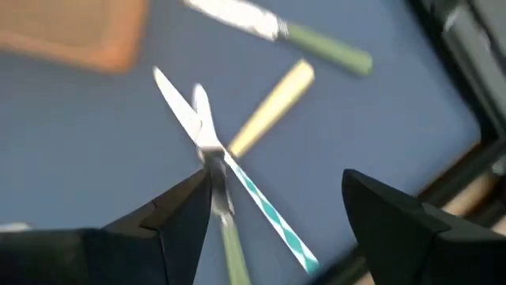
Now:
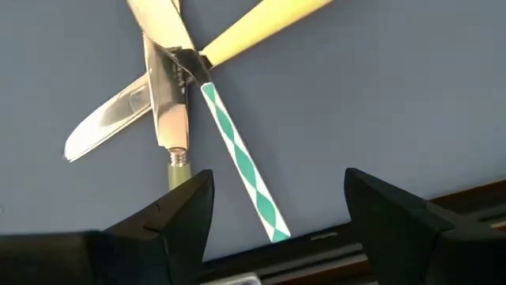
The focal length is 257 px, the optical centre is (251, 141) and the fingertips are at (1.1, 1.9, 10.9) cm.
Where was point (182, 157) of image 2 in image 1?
[229, 217]
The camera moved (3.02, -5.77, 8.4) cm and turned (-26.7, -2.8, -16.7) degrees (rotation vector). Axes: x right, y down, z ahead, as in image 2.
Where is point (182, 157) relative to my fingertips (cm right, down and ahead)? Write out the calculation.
Same point in image 1: (229, 217)
Lens distortion: small
Without the rotation = (229, 217) rotated by (26.7, 2.8, 16.7) degrees = (239, 89)
Parallax in y = 89 − 157 = -68 px
Pixels from centre = 89 − 141 = -52 px
Depth = (focal length × move down − pixels from centre × move ahead) ÷ parallax = (257 × (-5.77) − (-52) × 8.4) ÷ (-68) = (-1482.89 − (-436.8)) ÷ (-68) = -1046.09 ÷ (-68) = 15.4 cm
Right of the camera = (x − centre x) × depth ÷ focal length = (182 − 251) × 15.4 ÷ 257 = -4.1 cm
Down from the camera = (y − centre y) × depth ÷ focal length = (157 − 141) × 15.4 ÷ 257 = 1.0 cm
From the fingertips = (right, down, depth) − fingertips = (-4.1, 1.0, 15.4) − (1.1, 1.9, 10.9) = (-5.2, -0.9, 4.5) cm
Between the fingers? no
